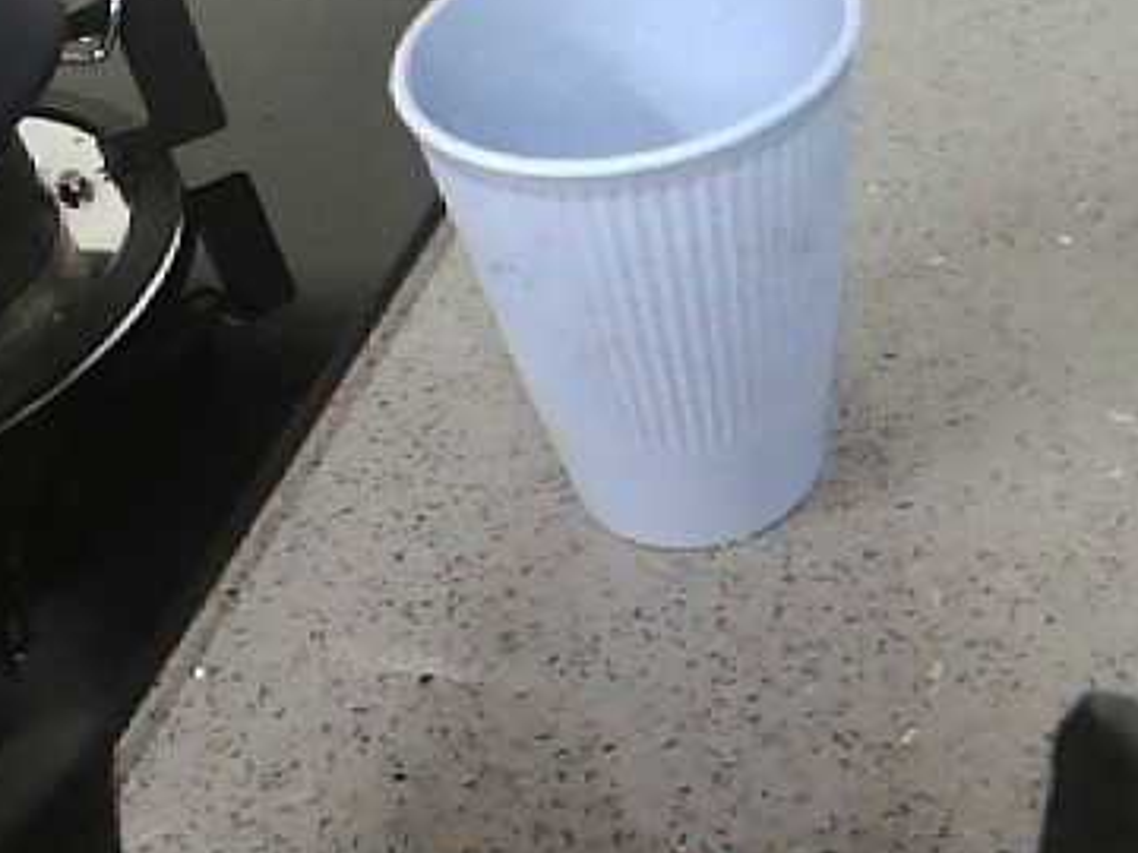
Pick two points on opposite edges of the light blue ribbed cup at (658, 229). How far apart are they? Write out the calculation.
Real size ≈ 7.0 cm
Endpoints: (454, 217), (842, 241)
Size in the image = sqrt((842 - 454)^2 + (241 - 217)^2) = 389 px
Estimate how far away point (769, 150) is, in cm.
24.5
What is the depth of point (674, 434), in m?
0.290
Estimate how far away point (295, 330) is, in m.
0.392
